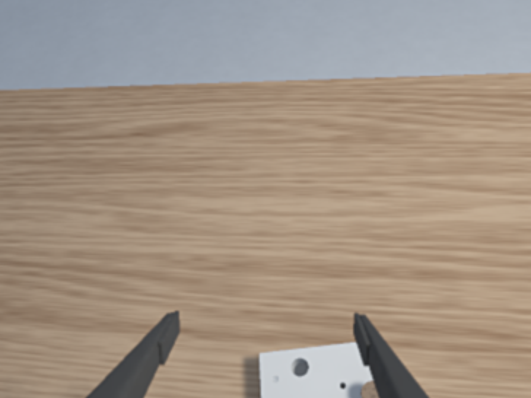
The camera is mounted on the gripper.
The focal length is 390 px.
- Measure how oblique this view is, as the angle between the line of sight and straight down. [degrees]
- Approximately 36 degrees
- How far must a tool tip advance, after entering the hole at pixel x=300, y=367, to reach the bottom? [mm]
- Approximately 28 mm
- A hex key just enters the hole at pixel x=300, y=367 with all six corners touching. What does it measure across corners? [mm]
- Approximately 21 mm
